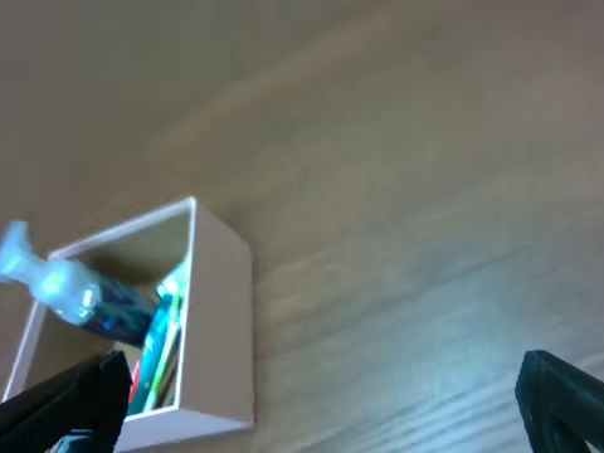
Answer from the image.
- if the hand moves 100 millimeters straight ahead, does it still fall short of the box near (174, 234)
Format: JSON
- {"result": true}
- Relative to the gripper, how far over to the left or right is the box near (174, 234), in mm? Roughly is fine. Format: JSON Positive means right.
- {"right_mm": -149}
